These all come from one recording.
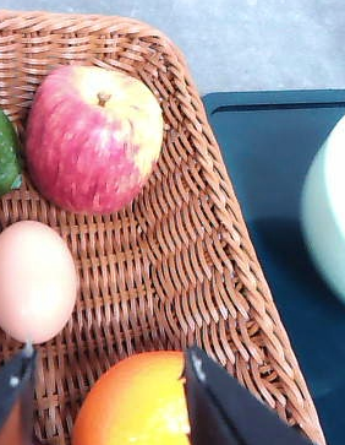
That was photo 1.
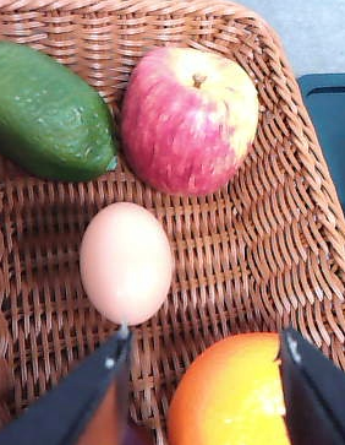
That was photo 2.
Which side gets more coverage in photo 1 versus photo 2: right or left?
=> right
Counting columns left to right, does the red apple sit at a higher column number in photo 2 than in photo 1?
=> yes
